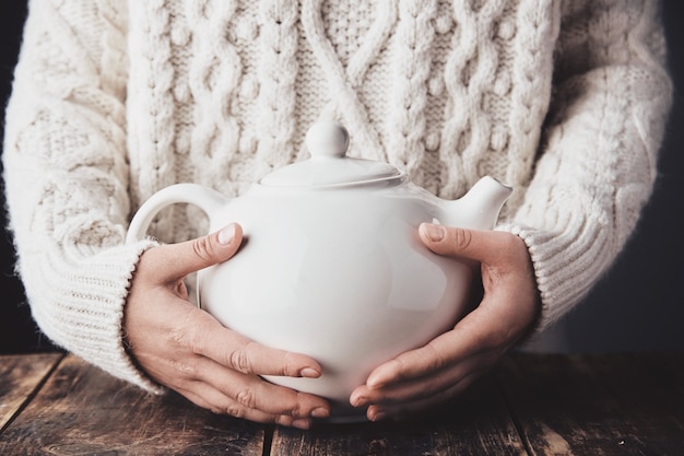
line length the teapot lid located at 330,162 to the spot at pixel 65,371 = 31 centimetres
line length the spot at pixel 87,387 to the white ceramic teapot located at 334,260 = 27 centimetres
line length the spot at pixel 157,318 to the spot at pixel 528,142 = 38 centimetres
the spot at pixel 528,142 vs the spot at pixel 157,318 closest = The spot at pixel 157,318
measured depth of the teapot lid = 75 centimetres
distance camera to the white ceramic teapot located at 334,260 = 70 centimetres
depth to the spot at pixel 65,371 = 91 centimetres
